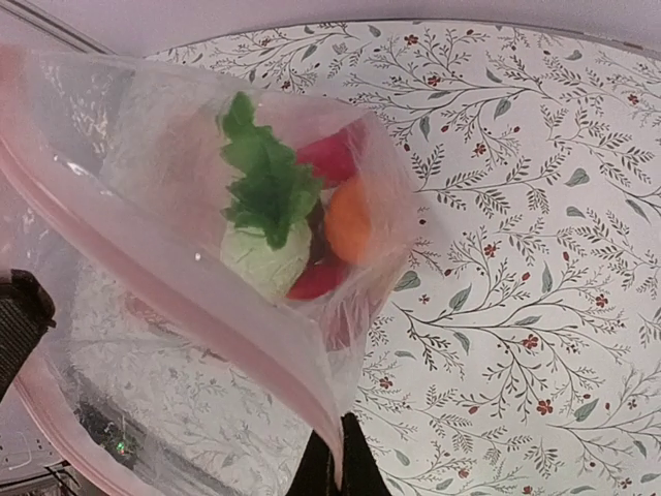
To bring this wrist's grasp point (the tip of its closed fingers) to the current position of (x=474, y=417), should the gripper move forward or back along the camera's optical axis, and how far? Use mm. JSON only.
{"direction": "forward", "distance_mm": 232}

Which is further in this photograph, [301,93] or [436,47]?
[301,93]

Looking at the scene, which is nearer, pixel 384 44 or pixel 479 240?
pixel 479 240

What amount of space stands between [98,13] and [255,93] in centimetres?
38.9

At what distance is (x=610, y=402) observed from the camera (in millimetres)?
270

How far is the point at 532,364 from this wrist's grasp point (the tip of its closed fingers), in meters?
0.31

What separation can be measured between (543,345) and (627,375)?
0.11m

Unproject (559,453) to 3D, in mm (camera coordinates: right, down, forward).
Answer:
(247, 225, 283)

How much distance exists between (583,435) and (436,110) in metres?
0.41

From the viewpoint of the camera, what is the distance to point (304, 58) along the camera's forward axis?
464 mm

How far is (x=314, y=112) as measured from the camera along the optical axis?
44.4 cm

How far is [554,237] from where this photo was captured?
1.050 feet

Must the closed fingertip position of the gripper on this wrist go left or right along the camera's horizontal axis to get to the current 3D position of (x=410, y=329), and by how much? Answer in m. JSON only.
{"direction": "right", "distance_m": 0.083}

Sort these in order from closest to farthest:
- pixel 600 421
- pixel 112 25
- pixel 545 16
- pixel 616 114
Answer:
pixel 600 421, pixel 616 114, pixel 545 16, pixel 112 25

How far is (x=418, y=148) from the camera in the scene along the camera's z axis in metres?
0.39

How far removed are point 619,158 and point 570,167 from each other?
0.219 ft

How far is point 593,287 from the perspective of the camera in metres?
0.30

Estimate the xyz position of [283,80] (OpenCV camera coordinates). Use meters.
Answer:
(-0.071, -0.242, 0.472)

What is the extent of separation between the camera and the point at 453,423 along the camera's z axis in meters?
0.33

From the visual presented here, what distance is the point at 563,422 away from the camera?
28.8 cm

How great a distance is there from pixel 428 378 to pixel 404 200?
19.7 cm

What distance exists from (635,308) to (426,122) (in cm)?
32.0

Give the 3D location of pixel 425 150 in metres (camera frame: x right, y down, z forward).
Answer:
(0.106, -0.110, 0.384)

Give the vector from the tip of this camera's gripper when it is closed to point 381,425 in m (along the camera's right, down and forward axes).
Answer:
(0.054, 0.149, 0.268)

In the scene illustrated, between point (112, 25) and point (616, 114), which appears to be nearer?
point (616, 114)

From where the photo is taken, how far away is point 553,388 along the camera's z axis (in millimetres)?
299

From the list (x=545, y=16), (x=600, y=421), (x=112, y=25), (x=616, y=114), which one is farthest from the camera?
(x=112, y=25)
